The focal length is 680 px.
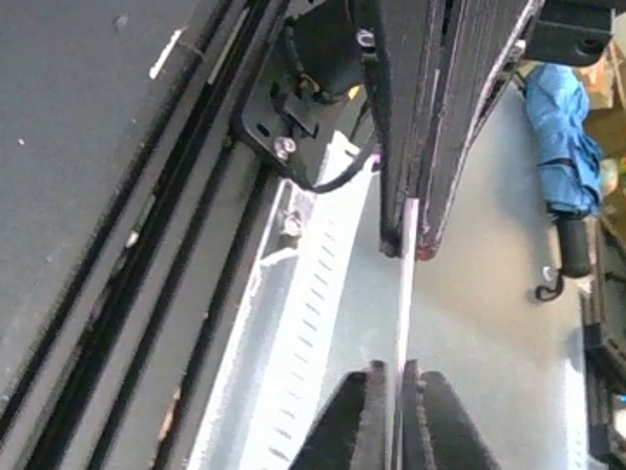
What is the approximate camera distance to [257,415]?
37.3 centimetres

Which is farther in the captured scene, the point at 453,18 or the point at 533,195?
the point at 533,195

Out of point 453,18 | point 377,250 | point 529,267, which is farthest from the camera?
point 529,267

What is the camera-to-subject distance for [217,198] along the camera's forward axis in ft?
1.289

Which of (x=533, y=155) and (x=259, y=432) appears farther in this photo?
(x=533, y=155)

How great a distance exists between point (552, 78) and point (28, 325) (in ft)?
2.259

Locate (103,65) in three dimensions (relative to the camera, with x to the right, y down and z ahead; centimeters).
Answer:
(-10.8, -8.9, 36.0)

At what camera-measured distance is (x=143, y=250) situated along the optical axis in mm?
352

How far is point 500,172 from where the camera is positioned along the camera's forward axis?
706mm

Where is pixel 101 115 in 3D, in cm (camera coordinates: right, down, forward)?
(-10.6, -6.1, 35.1)

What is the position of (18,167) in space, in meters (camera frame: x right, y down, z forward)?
(-0.128, -0.030, 0.312)

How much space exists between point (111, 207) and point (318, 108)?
0.589 feet

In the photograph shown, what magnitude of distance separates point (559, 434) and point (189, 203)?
448 millimetres

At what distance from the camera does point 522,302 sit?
2.163 feet

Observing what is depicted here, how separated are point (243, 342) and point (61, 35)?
183mm

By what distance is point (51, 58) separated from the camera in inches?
13.32

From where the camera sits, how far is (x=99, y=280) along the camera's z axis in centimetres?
32.9

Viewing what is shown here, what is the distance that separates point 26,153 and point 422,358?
307 millimetres

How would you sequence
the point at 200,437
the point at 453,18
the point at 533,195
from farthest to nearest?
1. the point at 533,195
2. the point at 200,437
3. the point at 453,18

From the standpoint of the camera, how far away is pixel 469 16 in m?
0.134

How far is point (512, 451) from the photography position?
0.565m

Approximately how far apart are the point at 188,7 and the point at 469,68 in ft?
1.062

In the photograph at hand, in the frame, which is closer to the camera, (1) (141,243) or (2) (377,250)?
(1) (141,243)
